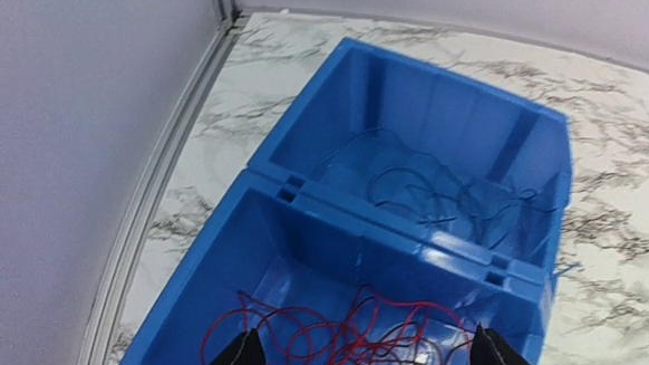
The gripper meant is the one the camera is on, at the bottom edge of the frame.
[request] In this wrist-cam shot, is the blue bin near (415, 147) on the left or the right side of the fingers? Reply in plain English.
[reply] For alignment with the blue bin near (415, 147), the direction of travel is right.
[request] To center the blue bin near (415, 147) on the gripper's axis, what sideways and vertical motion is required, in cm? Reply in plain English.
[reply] Aligning the claw with the blue bin near (415, 147) in the gripper's own frame takes 5.0 centimetres to the right and 6.2 centimetres down.
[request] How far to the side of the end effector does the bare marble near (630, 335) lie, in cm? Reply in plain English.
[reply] The lateral move that lines the hand up with the bare marble near (630, 335) is 25.8 centimetres to the right.
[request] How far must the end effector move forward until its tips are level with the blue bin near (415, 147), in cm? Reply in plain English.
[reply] Counting only the direction the gripper points, the blue bin near (415, 147) is ahead of the jaw tips by 28.3 centimetres.
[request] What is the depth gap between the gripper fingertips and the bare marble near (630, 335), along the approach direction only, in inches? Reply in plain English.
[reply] Measured along the approach axis, the fingertips are short of the bare marble near (630, 335) by 4.5 inches.
